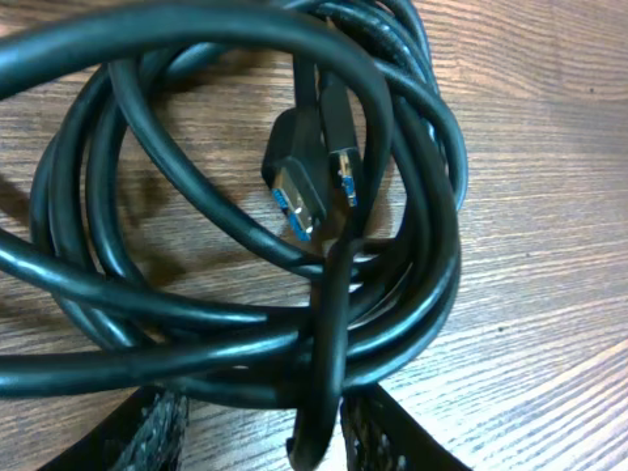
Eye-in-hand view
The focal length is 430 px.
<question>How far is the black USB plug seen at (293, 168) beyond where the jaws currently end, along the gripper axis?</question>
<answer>2.2 cm.</answer>
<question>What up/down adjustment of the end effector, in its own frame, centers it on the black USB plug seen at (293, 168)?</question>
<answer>Up by 4.4 cm.</answer>
